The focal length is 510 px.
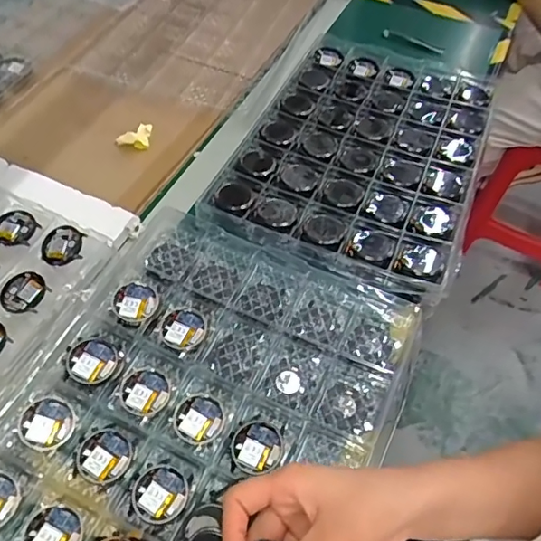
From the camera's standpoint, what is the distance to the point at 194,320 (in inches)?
20.02

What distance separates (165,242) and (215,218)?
76mm

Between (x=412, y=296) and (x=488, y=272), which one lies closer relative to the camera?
(x=412, y=296)

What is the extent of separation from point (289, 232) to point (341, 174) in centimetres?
11.7

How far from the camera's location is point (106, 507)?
1.376 feet

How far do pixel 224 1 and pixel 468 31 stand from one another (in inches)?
18.30

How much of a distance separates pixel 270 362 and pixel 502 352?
108.4cm

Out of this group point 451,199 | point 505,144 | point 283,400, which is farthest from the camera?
point 505,144

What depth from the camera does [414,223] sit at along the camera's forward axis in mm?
613

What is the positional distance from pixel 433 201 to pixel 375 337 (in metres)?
0.22

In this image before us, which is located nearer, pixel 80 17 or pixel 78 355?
pixel 78 355

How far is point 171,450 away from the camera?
0.45 m

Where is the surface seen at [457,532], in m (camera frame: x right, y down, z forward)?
(0.128, 0.180, 0.352)

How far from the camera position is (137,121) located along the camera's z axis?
0.73 meters

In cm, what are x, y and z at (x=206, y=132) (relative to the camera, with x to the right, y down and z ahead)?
(-9.4, -20.3, 75.6)

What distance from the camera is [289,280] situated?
54.1cm

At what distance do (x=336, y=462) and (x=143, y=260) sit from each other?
0.922 ft

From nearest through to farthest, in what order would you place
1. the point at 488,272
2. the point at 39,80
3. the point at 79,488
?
the point at 79,488
the point at 39,80
the point at 488,272

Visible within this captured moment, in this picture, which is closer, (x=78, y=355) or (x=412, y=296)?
(x=78, y=355)

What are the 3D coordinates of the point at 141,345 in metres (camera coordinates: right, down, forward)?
(-0.126, 0.073, 0.500)

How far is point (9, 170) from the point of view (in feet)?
2.10

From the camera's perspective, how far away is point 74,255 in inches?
20.65

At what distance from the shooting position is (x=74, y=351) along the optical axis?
47.9 cm
